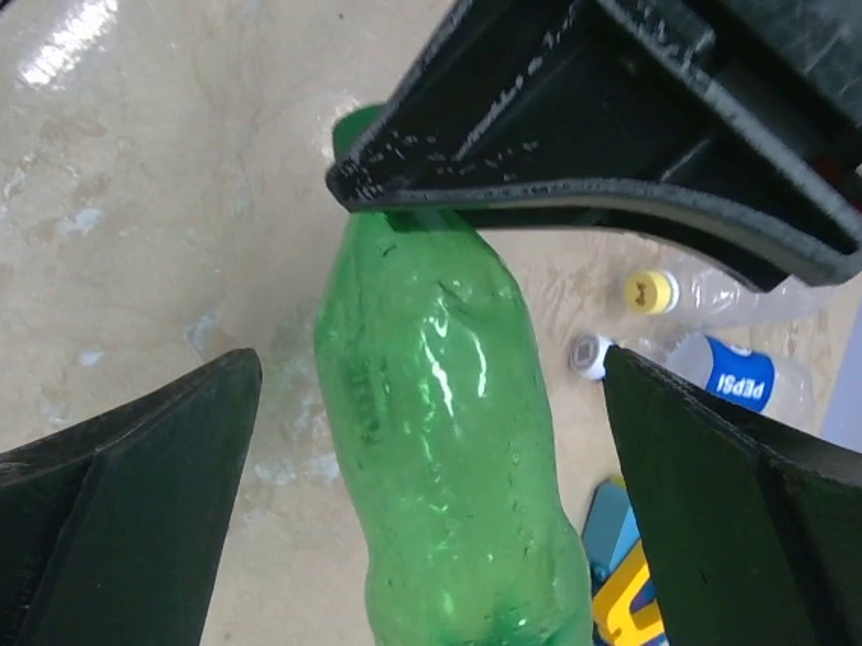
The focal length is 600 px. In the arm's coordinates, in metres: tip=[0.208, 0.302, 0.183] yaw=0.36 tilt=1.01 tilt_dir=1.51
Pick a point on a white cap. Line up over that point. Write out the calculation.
White cap: pixel (586, 358)
Where the gripper would land: (429, 363)
Offset right in the picture ~ 0.217 m
Offset up in the picture ~ -0.025 m
Picture right, in the arm's axes = (cos(yaw), sin(yaw)) = (cos(0.36), sin(0.36)) = (0.936, 0.352)
Picture up, in the arm's axes = (-sin(yaw), cos(yaw)) = (-0.352, 0.936)
Move = offset right * picture right + offset up * picture up = 0.217 * (0.936, 0.352) + (-0.025) * (-0.352, 0.936) = (0.212, 0.053) m
Target = tip + move = (0.208, 0.302) + (0.212, 0.053) = (0.420, 0.355) m
Distance to move = sqrt(0.212**2 + 0.053**2) = 0.219 m
Already lined up (within 0.02 m)? 0.219 >= 0.02, so no
